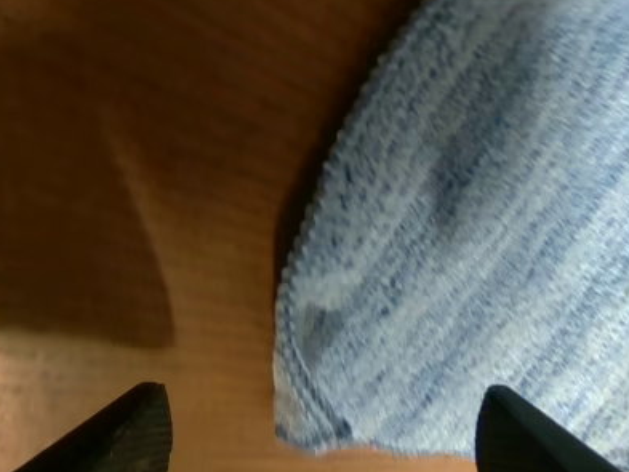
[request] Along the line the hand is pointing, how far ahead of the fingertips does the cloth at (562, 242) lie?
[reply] 0.062 m.
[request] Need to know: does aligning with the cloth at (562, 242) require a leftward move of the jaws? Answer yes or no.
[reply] No.
